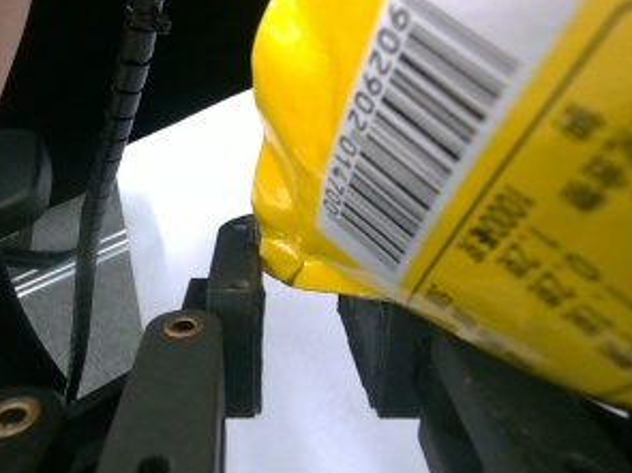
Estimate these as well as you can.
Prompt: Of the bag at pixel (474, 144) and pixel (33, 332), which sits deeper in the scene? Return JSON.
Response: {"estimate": "pixel (33, 332)"}

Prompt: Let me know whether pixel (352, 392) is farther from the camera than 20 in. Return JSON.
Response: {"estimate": false}

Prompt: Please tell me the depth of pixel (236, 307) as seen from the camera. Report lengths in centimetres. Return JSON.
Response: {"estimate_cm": 7.9}

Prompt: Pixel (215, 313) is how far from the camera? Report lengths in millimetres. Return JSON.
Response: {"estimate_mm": 79}

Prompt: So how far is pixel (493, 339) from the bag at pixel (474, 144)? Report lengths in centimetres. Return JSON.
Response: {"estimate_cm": 2.8}

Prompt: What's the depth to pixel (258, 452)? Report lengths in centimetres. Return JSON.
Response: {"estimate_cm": 20.7}

